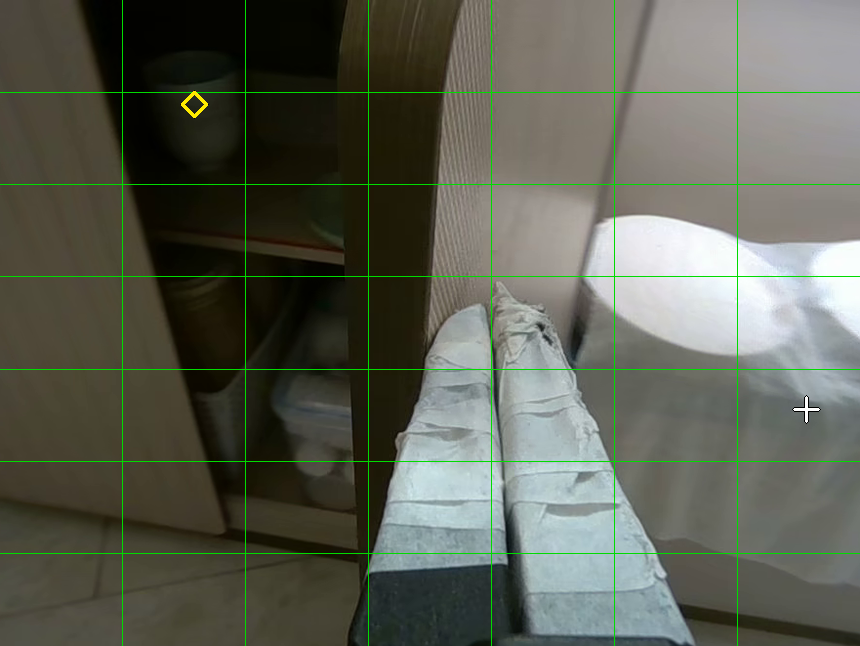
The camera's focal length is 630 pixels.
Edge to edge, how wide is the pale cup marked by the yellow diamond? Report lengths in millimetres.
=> 103
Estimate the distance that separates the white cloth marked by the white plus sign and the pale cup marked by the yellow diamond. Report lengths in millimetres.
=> 763
